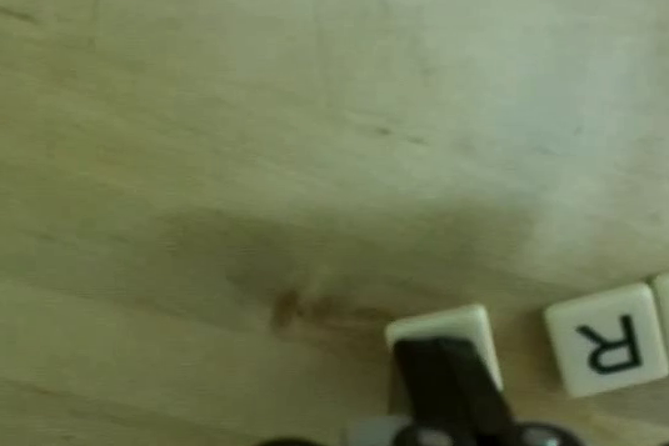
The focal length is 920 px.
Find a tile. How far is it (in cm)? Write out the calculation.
Pixel: (603, 326)
Edges: (555, 353), (661, 328)
Size in the image = √((661 − 555)² + (353 − 328)²) = 109 px
True size ≈ 1.9 cm
Distance from the camera = focal length × true size ÷ size in the image = 920 × 1.9 ÷ 109 = 16.0 cm
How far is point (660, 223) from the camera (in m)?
0.158
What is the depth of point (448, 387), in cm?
14.6
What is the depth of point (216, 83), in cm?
15.7
